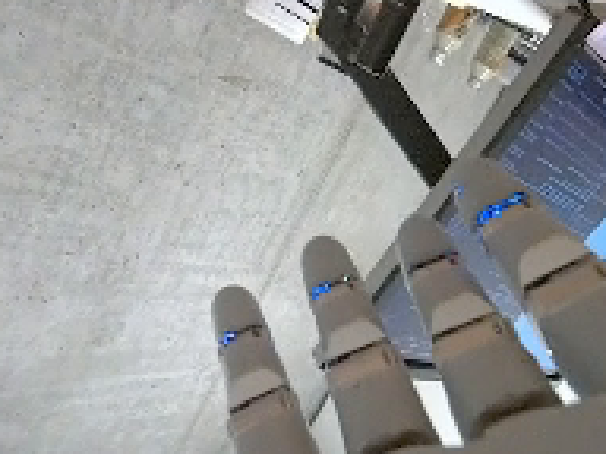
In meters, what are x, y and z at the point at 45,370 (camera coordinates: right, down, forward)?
(-0.519, 0.265, 1.341)

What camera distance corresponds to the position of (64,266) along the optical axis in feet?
4.095

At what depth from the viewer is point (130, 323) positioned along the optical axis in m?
1.468

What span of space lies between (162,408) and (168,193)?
609mm

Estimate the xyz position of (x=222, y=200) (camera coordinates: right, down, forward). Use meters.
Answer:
(-0.179, -0.050, 1.487)

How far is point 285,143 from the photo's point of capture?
1556 millimetres

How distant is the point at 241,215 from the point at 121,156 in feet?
1.293

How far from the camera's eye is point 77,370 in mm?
1413

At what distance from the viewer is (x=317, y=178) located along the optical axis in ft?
5.602

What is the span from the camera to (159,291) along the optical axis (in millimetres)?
1481

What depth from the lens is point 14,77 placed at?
99.8 cm

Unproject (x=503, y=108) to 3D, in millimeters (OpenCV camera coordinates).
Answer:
(164, -89, 613)

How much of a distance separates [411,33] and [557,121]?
1110mm

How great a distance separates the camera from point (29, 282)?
1.204 meters

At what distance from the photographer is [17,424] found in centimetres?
136.3
